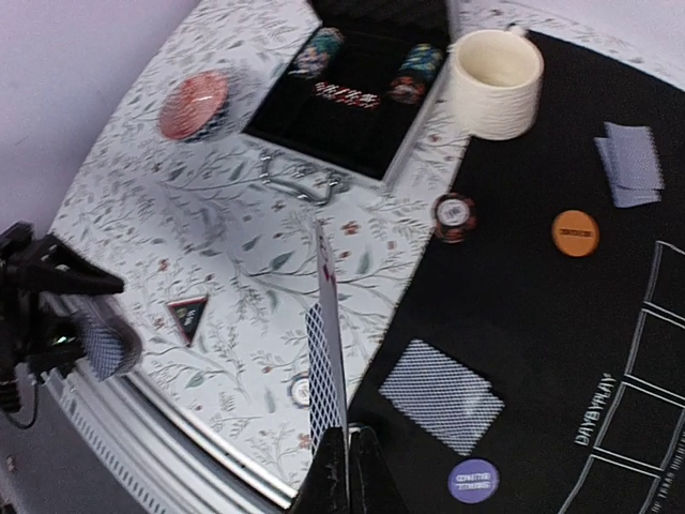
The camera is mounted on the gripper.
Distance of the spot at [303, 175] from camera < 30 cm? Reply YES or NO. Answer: NO
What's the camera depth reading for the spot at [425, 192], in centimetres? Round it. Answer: 37
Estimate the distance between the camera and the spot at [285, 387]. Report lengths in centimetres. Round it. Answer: 36
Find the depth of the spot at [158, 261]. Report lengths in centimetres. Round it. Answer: 45
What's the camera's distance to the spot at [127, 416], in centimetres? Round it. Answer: 40
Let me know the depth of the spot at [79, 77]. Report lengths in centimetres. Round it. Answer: 53
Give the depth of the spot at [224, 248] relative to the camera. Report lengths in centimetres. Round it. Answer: 42
